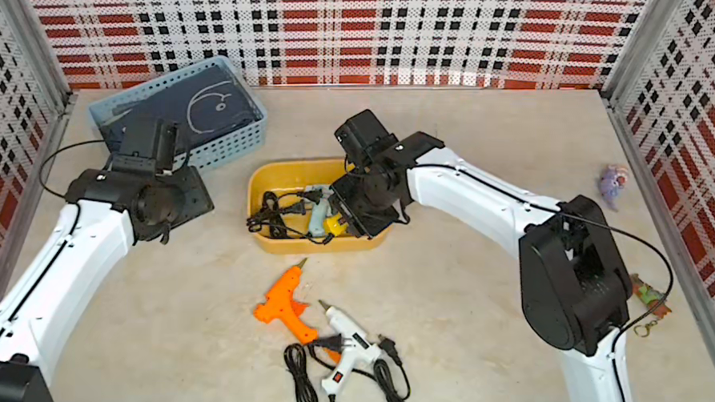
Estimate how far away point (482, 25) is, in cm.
118.1
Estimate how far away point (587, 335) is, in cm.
55.6
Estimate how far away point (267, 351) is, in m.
0.892
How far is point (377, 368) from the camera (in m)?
0.869
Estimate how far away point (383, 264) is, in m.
1.002
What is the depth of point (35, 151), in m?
1.203
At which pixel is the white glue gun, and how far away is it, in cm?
(358, 347), 87.0 cm
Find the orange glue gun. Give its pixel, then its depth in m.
(279, 303), 0.926 m
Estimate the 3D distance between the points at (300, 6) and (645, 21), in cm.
66.3
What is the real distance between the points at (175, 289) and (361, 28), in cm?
61.6
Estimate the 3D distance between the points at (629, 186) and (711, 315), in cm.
24.4
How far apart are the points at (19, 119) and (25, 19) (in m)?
0.192
